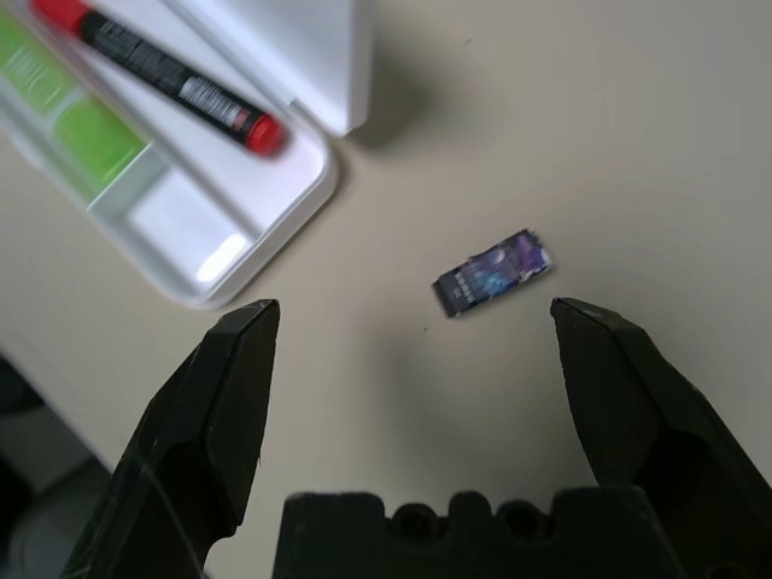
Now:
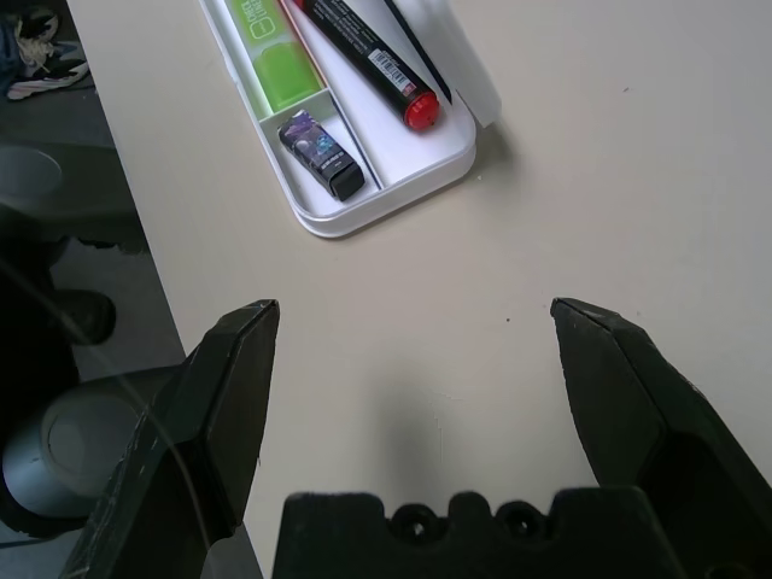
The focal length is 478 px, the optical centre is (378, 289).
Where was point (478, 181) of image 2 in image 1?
[349, 191]
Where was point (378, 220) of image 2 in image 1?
[262, 268]
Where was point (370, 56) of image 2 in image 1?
[183, 90]
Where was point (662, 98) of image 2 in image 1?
[503, 39]
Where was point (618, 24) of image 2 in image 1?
out of view
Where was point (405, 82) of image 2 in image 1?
[235, 110]
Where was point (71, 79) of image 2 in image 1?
out of view
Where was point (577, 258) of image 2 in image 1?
[470, 242]
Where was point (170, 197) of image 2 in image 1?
[29, 318]
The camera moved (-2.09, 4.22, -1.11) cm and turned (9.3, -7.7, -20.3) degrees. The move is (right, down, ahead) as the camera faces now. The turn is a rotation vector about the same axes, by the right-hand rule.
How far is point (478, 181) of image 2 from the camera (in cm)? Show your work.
Match in image 1: (349, 191)
Lens distortion: small
Corrected for the turn = (349, 191) rotated by (-9.3, 7.7, 20.3) degrees = (434, 275)
Shift in y = 275 - 181 = 94 px
Pixels from centre = 275 - 289 = -14 px
Depth = (focal length · move down - pixels from centre · move ahead) / shift = (478 · 4.22 - (-14) · (-1.11)) / 94 = (2017.16 - 15.54) / 94 = 2001.62 / 94 = 21.3 cm
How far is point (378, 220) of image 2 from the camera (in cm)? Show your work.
Match in image 1: (262, 268)
Lens distortion: small
Corrected for the turn = (262, 268) rotated by (-9.3, 7.7, 20.3) degrees = (328, 317)
Shift in y = 317 - 220 = 97 px
Pixels from centre = 317 - 289 = 28 px
Depth = (focal length · move down - pixels from centre · move ahead) / shift = (478 · 4.22 - 28 · (-1.11)) / 97 = (2017.16 - (-31.08)) / 97 = 2048.24 / 97 = 21.1 cm
